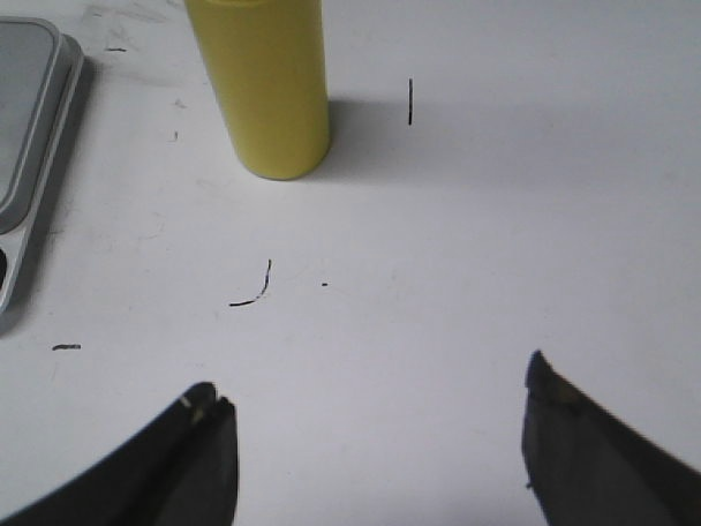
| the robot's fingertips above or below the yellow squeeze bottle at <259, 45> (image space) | Below. |
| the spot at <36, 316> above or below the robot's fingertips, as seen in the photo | Above. |
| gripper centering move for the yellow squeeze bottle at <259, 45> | Left: 2.1 in, up: 2.9 in. |
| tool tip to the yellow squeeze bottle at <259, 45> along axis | 7.1 in. |
